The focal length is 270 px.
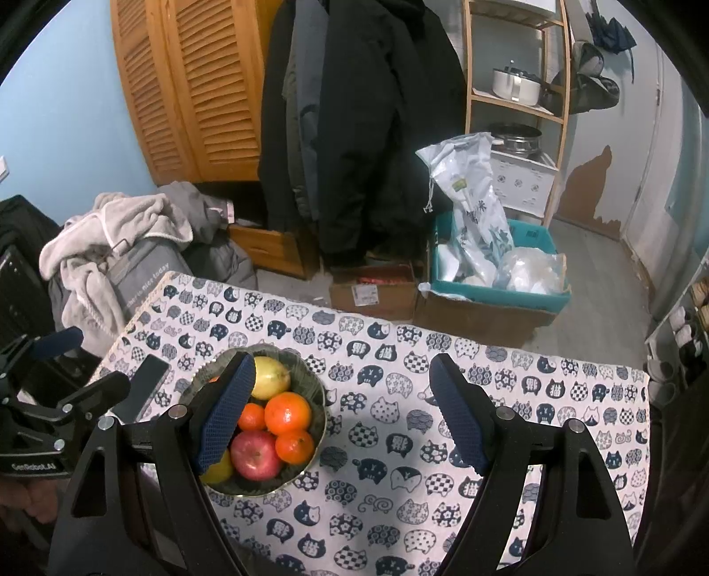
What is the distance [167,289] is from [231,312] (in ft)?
0.68

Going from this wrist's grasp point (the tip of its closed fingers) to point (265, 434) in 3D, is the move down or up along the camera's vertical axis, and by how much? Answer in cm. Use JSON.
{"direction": "down", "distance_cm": 15.8}

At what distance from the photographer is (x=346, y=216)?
25.15 inches

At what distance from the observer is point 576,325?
0.79 meters

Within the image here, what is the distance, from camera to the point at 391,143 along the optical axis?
548mm

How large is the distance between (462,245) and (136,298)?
0.80 meters

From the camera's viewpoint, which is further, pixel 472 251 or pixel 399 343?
pixel 472 251

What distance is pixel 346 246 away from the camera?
2.272 feet

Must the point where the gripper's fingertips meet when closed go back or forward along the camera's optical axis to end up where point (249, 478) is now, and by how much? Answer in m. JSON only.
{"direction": "forward", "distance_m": 0.138}

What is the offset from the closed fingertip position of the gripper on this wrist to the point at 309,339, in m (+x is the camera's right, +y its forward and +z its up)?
(-0.057, 0.328, -0.052)

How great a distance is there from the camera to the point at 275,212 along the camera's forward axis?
733mm

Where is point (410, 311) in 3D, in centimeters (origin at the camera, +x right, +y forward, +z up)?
(21.4, 84.5, -7.8)

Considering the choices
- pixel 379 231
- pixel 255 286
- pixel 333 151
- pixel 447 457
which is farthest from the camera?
pixel 255 286

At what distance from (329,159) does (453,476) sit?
2.001 ft

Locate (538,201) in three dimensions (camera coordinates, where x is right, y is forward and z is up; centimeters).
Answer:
(56.1, 61.2, 24.5)

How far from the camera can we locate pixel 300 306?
19.78 inches

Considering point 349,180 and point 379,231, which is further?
point 379,231

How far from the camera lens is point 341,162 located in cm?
52.9

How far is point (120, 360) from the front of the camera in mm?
438

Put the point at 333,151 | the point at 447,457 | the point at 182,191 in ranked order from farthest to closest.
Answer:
the point at 182,191 → the point at 333,151 → the point at 447,457

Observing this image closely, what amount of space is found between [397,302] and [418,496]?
61.0 centimetres

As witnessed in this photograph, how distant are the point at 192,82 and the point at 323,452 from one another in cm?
100.5

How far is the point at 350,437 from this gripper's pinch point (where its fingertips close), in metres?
0.26

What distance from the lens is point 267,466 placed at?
0.28 metres

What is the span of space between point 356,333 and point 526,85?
2.536 ft

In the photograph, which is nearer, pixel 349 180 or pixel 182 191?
pixel 349 180

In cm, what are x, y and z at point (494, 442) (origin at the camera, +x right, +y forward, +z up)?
(4.5, 6.2, -4.6)
